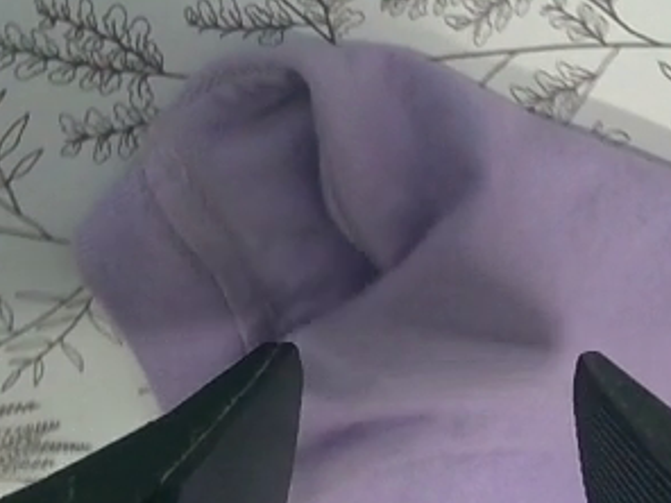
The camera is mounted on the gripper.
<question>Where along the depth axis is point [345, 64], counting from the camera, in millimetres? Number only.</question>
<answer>145</answer>
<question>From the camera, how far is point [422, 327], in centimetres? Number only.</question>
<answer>16.5</answer>
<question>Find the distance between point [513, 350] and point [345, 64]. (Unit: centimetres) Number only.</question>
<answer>6.5</answer>
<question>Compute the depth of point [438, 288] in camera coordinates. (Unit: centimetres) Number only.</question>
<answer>16.1</answer>
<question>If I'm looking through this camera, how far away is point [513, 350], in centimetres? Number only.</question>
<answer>17.1</answer>
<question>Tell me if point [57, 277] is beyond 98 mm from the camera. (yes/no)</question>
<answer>yes</answer>
